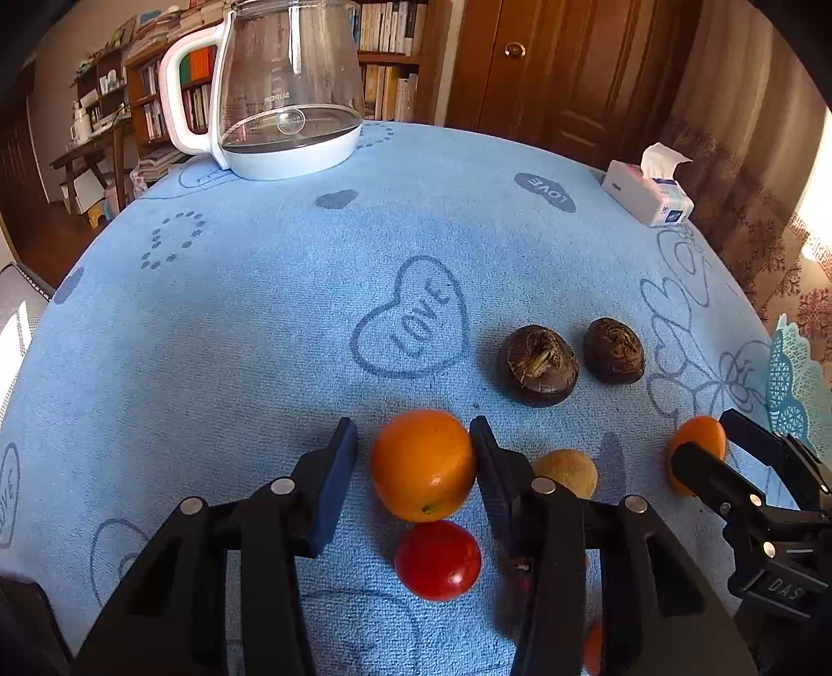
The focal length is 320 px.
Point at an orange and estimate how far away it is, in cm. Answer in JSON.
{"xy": [423, 466], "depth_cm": 9.2}
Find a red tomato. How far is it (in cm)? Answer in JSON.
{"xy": [437, 557], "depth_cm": 8.3}
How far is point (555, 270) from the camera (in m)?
0.205
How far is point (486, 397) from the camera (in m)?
0.145
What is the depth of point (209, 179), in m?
0.231
